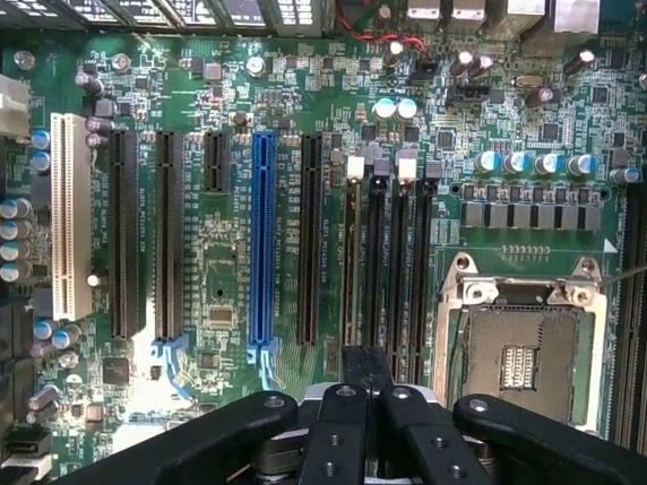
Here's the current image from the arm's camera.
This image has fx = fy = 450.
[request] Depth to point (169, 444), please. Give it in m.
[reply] 0.086 metres
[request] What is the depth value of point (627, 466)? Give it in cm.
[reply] 7.9 centimetres
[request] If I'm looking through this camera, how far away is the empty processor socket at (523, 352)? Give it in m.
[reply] 0.197 metres
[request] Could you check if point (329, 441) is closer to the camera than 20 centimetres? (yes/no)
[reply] yes
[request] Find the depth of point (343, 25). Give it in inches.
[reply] 7.2 inches
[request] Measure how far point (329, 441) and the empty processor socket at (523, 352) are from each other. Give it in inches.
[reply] 5.5 inches
